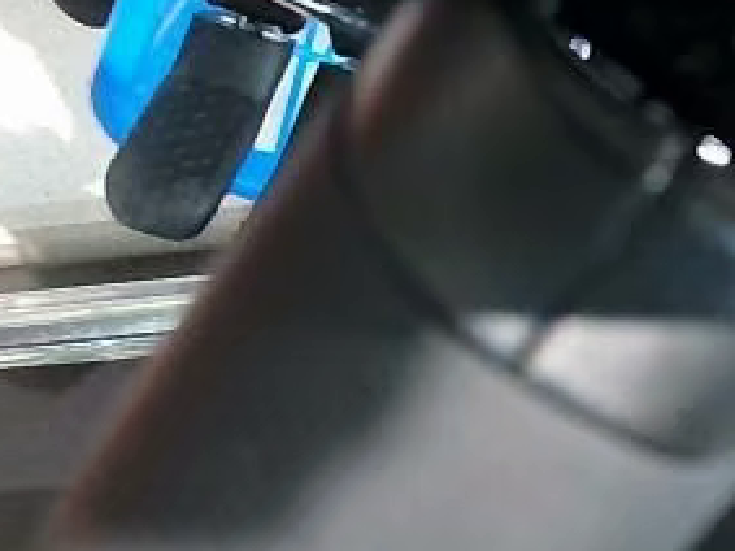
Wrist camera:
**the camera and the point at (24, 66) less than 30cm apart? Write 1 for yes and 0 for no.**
0

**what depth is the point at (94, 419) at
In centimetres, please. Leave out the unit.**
63.1

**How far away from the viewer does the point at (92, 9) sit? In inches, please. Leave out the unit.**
22.8

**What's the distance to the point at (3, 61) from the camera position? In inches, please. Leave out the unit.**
25.3

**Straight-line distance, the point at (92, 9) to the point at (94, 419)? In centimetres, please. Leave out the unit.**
28.9

